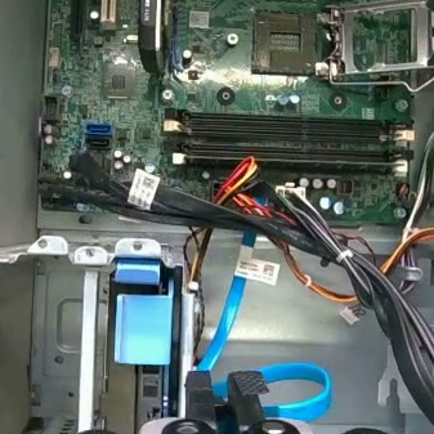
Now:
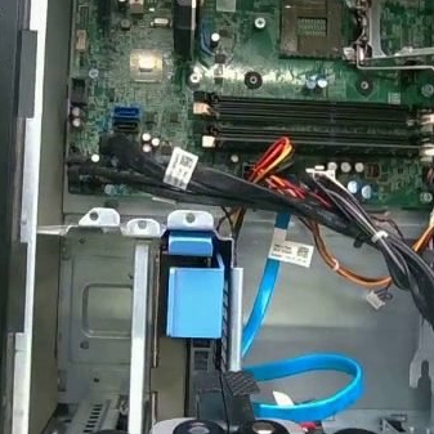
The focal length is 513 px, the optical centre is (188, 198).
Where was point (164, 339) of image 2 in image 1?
[113, 365]
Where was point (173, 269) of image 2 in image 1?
[121, 297]
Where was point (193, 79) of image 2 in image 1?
[166, 95]
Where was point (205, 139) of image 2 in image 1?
[175, 156]
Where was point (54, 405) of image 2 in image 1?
[25, 420]
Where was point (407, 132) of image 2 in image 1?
[381, 147]
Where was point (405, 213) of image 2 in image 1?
[379, 228]
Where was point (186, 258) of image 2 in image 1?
[134, 285]
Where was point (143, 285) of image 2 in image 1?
[92, 312]
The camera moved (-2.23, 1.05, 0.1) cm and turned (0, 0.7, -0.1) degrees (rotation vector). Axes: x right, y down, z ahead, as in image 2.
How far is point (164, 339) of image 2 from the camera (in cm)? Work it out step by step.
Same point in image 1: (113, 365)
Lens distortion: small
Corrected for the turn = (113, 365) rotated by (0, -0.7, 0.1) degrees = (106, 365)
Shift in x = 106 - 164 = -58 px
Pixels from centre = 106 - 188 = -82 px
Depth = (focal length * move right - pixels from centre * move ahead) / shift = (513 * (-2.23) - (-82) * 0.1) / (-58) = (-1143.99 - (-8.2)) / (-58) = -1135.79 / (-58) = 19.6 cm
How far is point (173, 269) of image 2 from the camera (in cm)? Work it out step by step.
Same point in image 1: (121, 297)
Lens distortion: small
Corrected for the turn = (121, 297) rotated by (0, -0.7, 0.1) degrees = (114, 297)
Shift in x = 114 - 173 = -59 px
Pixels from centre = 114 - 188 = -74 px
Depth = (focal length * move right - pixels from centre * move ahead) / shift = (513 * (-2.23) - (-74) * 0.1) / (-59) = (-1143.99 - (-7.4)) / (-59) = -1136.59 / (-59) = 19.3 cm
